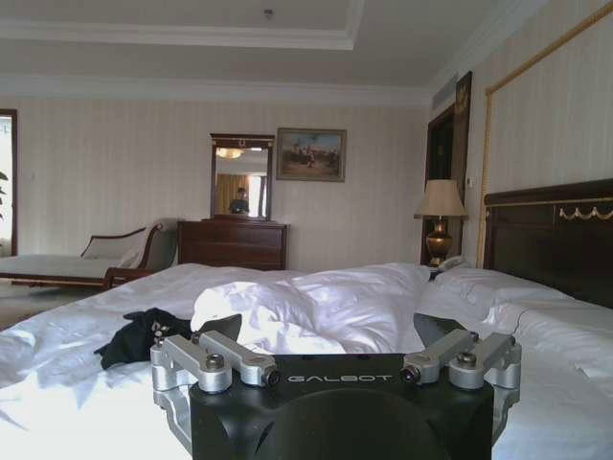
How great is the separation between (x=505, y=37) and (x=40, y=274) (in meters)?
4.563

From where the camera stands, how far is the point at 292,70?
397.7cm

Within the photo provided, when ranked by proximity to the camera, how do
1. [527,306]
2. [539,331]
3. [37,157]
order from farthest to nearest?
[37,157], [527,306], [539,331]

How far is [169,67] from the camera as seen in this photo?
397.3 cm

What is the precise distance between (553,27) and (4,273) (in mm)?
4948

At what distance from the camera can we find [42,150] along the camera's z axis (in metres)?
4.453

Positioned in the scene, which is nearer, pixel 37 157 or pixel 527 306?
pixel 527 306

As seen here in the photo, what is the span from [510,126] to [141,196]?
3881mm

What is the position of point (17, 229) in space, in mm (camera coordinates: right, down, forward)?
(-3495, -68, 4502)

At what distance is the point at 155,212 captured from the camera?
447.2 centimetres

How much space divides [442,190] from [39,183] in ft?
14.877

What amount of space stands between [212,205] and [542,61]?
3394 millimetres

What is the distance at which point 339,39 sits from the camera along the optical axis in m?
3.378

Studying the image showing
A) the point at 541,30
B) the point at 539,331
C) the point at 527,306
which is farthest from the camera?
the point at 541,30

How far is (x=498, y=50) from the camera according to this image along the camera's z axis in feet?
8.955

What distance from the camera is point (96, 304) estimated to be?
1385mm

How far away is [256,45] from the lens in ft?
11.163

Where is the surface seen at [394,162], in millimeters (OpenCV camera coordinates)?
(1005, -852, 4421)

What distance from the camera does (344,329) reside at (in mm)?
1087

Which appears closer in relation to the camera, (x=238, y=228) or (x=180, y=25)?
(x=180, y=25)

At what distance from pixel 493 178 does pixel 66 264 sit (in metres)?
4.098

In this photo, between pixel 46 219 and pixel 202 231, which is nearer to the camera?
pixel 202 231

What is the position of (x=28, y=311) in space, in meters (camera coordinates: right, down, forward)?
(-2.545, 0.698, 3.402)
